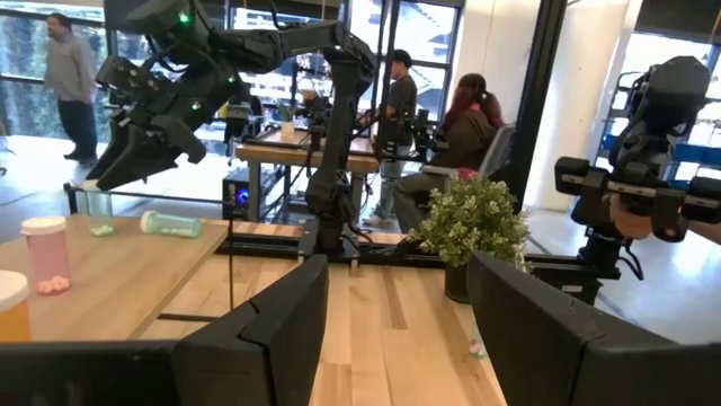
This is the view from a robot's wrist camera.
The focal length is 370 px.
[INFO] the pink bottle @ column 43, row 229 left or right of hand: Left
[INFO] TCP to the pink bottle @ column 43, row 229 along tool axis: 6.5 inches
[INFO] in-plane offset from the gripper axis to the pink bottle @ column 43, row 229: Left by 10.5 inches, down by 2.3 inches
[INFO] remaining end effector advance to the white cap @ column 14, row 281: 3.0 inches
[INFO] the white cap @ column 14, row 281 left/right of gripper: Left
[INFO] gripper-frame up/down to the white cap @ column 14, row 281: Down by 2.1 inches
